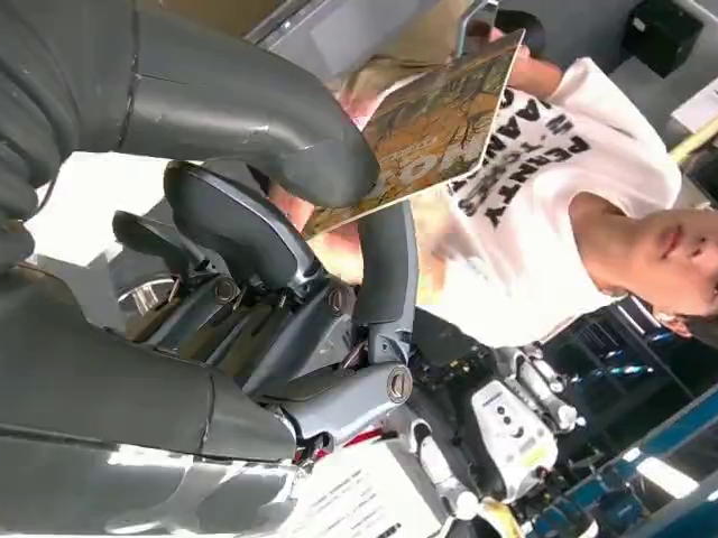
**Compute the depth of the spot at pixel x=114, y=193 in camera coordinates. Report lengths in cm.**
51.7

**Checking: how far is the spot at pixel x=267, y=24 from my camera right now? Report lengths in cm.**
43.8

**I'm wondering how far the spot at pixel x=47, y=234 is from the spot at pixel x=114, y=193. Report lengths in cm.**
7.7

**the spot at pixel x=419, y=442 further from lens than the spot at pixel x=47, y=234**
Yes.

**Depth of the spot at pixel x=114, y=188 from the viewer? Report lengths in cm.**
51.2

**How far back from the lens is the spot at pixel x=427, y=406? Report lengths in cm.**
187.8

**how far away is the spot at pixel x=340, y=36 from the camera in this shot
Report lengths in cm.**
49.3

